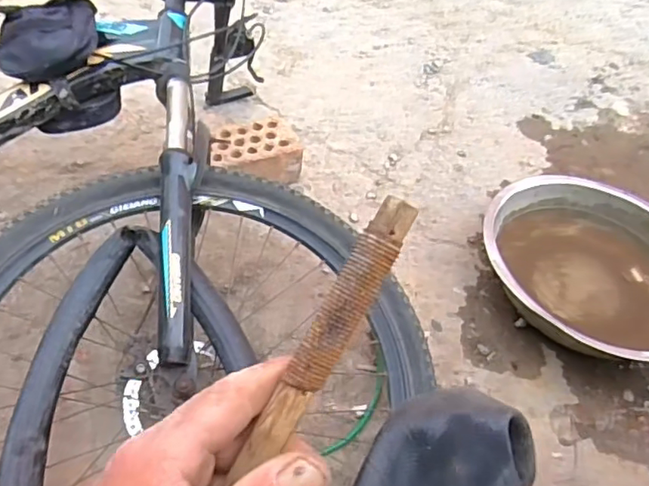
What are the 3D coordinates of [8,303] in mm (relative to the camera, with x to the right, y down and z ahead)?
(-481, 93, 862)

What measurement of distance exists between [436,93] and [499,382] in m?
0.768

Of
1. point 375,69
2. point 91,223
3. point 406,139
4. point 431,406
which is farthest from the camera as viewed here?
point 375,69

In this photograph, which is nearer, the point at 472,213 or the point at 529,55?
the point at 472,213

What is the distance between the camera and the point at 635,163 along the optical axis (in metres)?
1.267

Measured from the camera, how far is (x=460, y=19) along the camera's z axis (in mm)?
1647

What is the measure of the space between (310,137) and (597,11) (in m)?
1.132

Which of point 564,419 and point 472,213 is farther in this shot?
point 472,213

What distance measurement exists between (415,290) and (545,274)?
0.226 meters

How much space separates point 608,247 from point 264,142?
65.3 centimetres

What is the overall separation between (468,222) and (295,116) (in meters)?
0.452

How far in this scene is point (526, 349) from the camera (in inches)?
35.53

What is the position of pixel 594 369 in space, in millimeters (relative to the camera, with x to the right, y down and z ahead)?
(422, 198, 890)

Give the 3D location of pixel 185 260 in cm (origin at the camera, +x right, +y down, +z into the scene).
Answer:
(-17.1, 2.2, 70.0)

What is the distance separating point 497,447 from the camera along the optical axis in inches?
9.00

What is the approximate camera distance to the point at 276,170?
1.062m

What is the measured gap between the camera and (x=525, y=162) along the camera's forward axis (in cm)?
123.0

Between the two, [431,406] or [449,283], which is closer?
[431,406]

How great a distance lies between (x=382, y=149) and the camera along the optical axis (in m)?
1.207

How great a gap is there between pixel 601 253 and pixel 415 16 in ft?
3.102

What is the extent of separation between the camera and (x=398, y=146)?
4.012 ft

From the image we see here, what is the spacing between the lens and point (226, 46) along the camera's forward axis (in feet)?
3.672

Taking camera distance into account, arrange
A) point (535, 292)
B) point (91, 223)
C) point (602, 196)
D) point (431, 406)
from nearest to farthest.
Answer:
point (431, 406) < point (91, 223) < point (535, 292) < point (602, 196)
